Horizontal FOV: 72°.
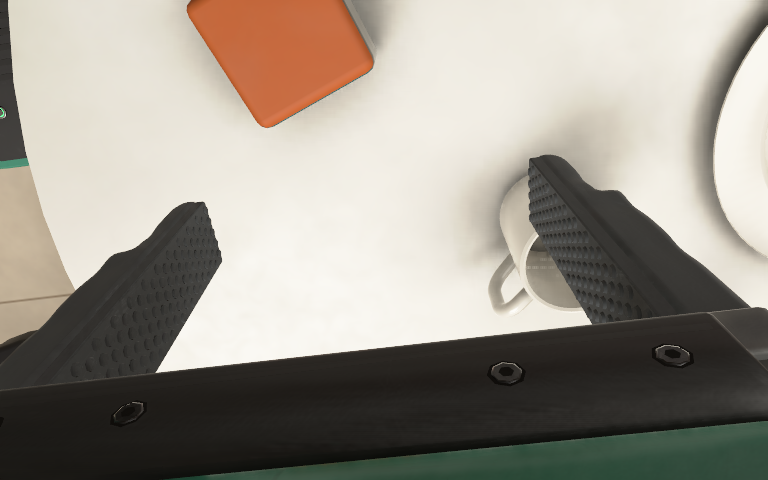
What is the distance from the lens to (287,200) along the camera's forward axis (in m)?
0.438

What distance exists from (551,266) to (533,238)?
88 mm

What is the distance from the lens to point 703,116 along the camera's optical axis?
404 millimetres

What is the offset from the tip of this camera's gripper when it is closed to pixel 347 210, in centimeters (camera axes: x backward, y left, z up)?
(-25.6, 2.5, 1.5)

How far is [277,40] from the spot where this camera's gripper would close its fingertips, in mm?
192

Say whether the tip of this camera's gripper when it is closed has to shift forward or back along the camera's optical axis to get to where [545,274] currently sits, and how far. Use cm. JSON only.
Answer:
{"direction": "forward", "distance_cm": 22.8}

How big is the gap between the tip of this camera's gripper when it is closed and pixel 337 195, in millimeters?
254

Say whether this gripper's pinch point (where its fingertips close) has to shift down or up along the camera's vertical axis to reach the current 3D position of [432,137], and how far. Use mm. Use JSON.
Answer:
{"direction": "up", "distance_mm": 70}

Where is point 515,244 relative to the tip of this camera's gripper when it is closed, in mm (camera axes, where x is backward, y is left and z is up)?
(-189, -98, -13)

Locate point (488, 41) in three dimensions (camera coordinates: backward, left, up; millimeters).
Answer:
(-383, -75, 143)

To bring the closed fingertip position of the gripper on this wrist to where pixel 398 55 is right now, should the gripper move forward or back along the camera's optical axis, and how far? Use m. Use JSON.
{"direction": "forward", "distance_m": 0.202}

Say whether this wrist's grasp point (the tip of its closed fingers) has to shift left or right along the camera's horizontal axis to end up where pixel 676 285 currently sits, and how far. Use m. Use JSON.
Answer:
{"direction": "right", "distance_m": 0.059}

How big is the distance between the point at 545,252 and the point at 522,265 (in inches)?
3.89

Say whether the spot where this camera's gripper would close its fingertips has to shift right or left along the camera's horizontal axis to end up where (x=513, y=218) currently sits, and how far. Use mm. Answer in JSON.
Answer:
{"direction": "right", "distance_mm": 101}

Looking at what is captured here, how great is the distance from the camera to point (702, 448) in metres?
0.053

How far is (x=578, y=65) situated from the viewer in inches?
15.31

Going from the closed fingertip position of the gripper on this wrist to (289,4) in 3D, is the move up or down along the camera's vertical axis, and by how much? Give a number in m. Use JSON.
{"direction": "up", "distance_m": 0.132}

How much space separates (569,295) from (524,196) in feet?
0.262

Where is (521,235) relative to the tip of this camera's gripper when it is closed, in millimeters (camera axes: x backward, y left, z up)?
(-180, -100, -7)

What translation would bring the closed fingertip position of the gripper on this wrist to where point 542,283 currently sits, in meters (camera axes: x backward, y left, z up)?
(-0.213, -0.124, -0.043)
